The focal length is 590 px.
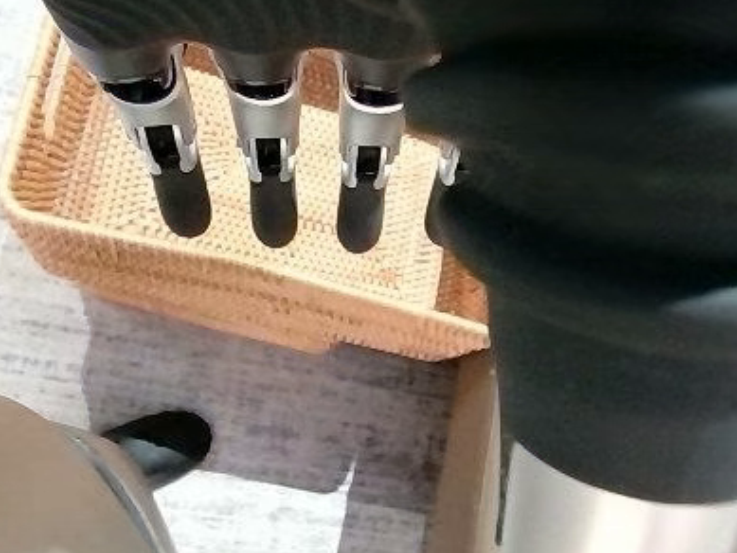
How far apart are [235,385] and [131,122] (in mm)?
490

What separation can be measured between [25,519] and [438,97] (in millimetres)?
149

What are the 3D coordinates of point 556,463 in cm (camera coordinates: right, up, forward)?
(2.4, -2.5, 7.8)

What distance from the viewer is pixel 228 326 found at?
0.577 m

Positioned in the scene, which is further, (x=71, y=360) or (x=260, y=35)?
(x=71, y=360)

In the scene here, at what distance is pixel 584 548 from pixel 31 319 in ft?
1.910

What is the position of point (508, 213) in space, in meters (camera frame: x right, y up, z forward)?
(0.016, 0.007, 0.071)

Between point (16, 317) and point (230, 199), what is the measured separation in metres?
0.238

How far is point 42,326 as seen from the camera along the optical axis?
1.781 feet

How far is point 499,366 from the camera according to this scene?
82 mm

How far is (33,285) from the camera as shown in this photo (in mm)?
552

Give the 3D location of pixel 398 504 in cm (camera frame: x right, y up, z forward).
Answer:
(3.3, -24.7, 61.9)

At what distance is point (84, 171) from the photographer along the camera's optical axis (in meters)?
0.487

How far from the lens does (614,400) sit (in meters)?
0.070

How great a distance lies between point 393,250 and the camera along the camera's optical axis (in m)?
0.573

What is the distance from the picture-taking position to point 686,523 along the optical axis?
7.5 cm

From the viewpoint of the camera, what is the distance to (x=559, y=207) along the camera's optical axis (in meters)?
0.065

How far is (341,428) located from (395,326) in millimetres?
193

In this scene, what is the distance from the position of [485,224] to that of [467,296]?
48.5 cm

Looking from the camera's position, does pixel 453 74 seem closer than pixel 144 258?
Yes

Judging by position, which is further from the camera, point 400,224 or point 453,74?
point 400,224

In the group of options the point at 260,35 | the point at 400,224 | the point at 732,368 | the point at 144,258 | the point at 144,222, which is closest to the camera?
the point at 732,368

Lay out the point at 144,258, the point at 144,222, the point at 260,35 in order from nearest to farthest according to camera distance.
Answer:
the point at 260,35, the point at 144,258, the point at 144,222
